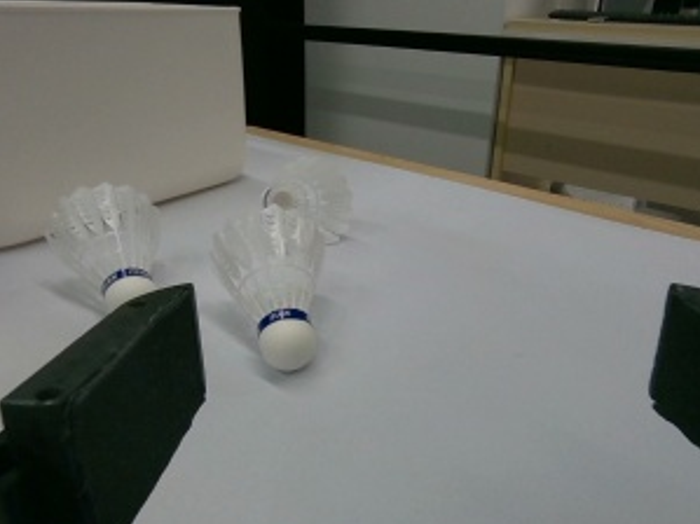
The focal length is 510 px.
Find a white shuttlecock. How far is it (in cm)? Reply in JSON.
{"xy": [104, 230], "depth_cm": 27.6}
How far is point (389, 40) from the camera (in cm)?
117.8
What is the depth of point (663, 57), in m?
0.93
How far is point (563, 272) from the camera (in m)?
0.33
